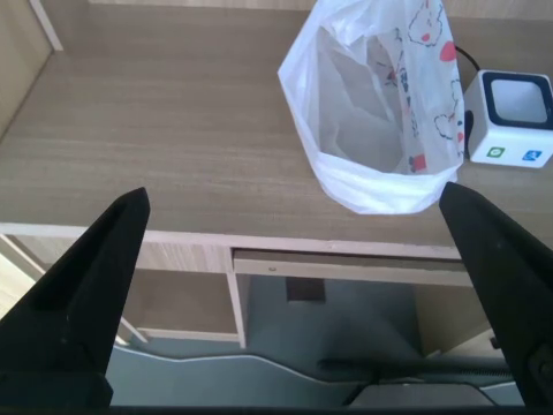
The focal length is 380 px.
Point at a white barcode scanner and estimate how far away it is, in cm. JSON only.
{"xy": [515, 127], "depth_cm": 45.0}
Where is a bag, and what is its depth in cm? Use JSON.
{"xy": [369, 76], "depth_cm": 56.6}
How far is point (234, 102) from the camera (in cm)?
54.7
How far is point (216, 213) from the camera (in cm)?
44.4
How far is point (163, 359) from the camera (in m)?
1.009
